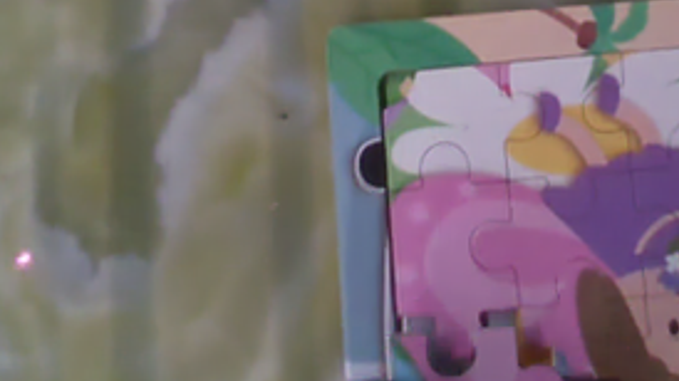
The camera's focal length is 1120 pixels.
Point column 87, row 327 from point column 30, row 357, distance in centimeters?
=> 1.5
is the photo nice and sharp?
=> no, it's fairly soft and blurry overall.
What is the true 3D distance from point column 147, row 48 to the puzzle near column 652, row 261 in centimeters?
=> 13.7
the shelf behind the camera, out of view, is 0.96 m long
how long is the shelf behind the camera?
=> 0.96 m
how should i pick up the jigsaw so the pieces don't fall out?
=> keep it flat and support it underneath
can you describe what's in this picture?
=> a colorful jigsaw puzzle in a frame sits on the right side, with pink, purple, yellow and white artwork and some pieces not fully in place near the bottom. the rest of the view is a mottled green and whitish surface with a small bright pinkish spot on the left.
